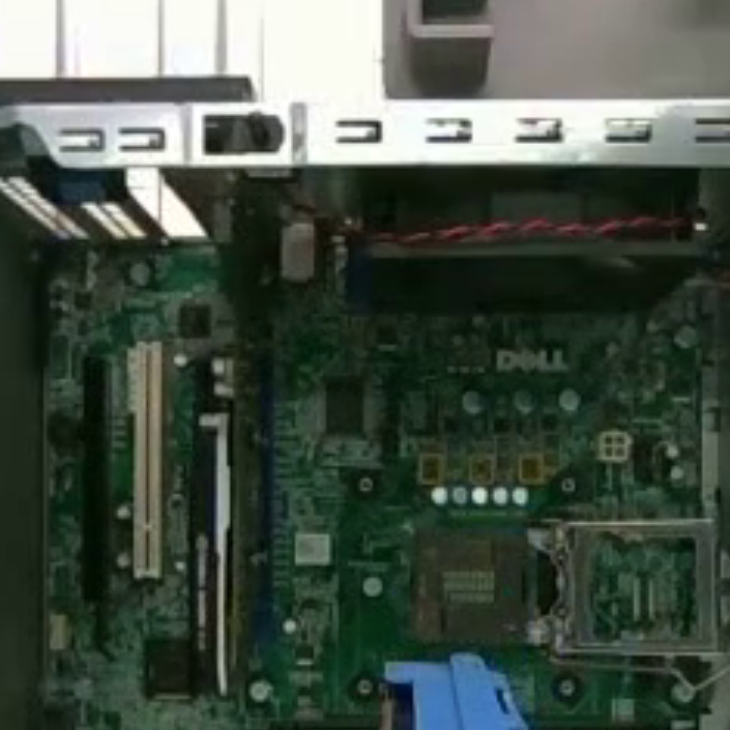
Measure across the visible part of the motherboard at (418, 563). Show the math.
Real size: about 24.5 cm
Endpoints: (49, 556), (720, 569)
Size in the image = sqrt((720 - 49)^2 + (569 - 556)^2) = 671 px
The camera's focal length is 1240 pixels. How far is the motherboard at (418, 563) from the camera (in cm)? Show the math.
Depth = focal length * real size / size in the image = 1240 * 24.5 / 671 = 45.3 cm
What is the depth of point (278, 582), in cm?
45.8
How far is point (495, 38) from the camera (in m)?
0.471
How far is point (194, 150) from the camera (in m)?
0.303
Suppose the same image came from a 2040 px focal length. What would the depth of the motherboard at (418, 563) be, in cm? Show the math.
Depth = focal length * real size / size in the image = 2040 * 24.5 / 671 = 74.5 cm
